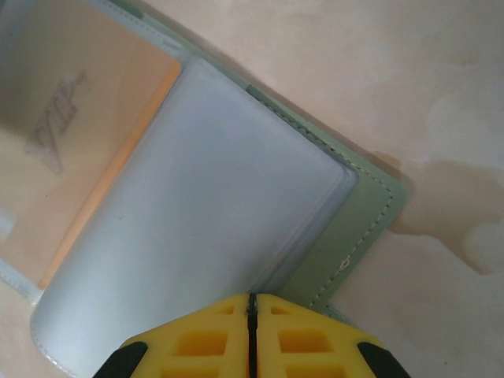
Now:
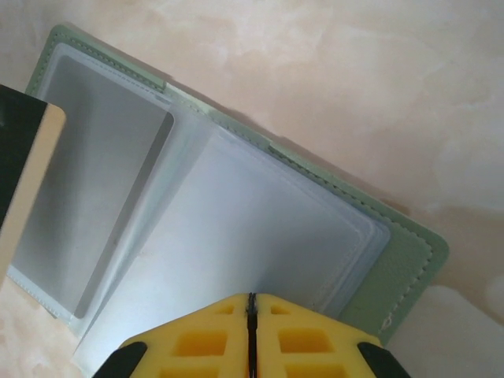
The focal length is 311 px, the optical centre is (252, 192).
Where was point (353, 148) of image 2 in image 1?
[351, 101]
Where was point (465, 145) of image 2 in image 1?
[455, 103]
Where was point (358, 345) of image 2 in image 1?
on the gripper
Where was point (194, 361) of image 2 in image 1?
on the gripper
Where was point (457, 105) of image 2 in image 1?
[450, 65]
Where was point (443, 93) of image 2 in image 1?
[438, 53]
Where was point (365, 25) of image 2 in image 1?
out of view
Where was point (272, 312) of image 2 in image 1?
on the gripper
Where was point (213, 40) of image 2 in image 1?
out of view
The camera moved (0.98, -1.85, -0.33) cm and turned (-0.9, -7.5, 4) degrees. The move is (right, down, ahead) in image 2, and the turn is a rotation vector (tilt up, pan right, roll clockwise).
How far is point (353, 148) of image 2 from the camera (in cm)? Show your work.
In image 1: (351, 101)
Lens distortion: small
Corrected for the turn = (351, 101) rotated by (0.9, 7.5, -4) degrees = (391, 82)
Parallax in y = 82 − 148 = -66 px
Pixels from centre = 82 − 192 = -110 px
Depth = (focal length × move down − pixels from centre × move ahead) / parallax = (311 × (-1.85) − (-110) × (-0.33)) / (-66) = (-575.35 − 36.3) / (-66) = -611.65 / (-66) = 9.3 cm
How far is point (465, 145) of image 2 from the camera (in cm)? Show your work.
In image 1: (455, 103)
Lens distortion: small
Corrected for the turn = (455, 103) rotated by (0.9, 7.5, -4) degrees = (512, 71)
Parallax in y = 71 − 145 = -74 px
Pixels from centre = 71 − 192 = -121 px
Depth = (focal length × move down − pixels from centre × move ahead) / parallax = (311 × (-1.85) − (-121) × (-0.33)) / (-74) = (-575.35 − 39.93) / (-74) = -615.28 / (-74) = 8.3 cm
